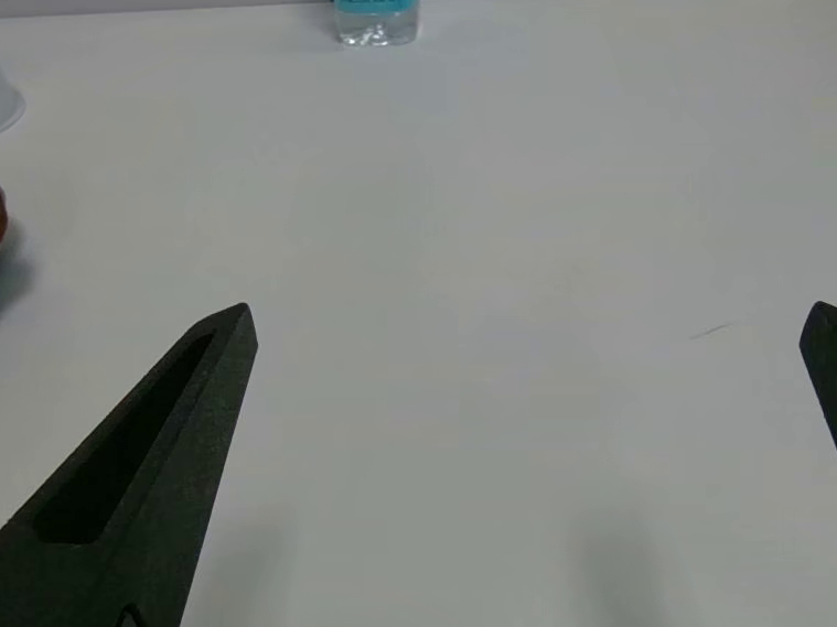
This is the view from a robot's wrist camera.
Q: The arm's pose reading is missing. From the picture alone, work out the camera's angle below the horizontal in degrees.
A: 40°.
